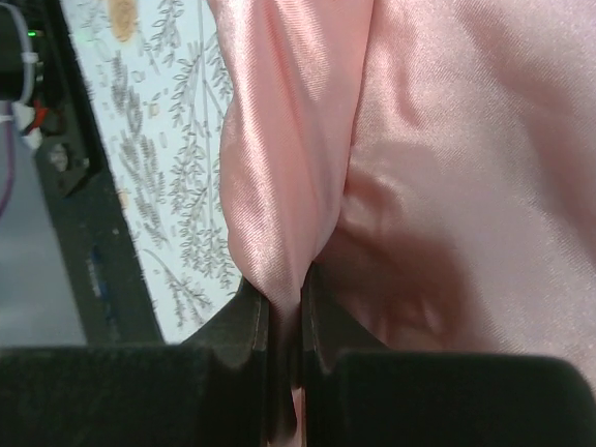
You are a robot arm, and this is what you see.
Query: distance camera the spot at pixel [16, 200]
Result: ~39.1 centimetres
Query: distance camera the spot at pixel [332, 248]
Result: ~14.1 centimetres
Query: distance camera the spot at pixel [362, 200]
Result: ~13.1 centimetres
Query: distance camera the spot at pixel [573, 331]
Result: ~10.1 centimetres
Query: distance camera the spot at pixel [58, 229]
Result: ~32.5 centimetres
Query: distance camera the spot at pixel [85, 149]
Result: ~25.9 centimetres
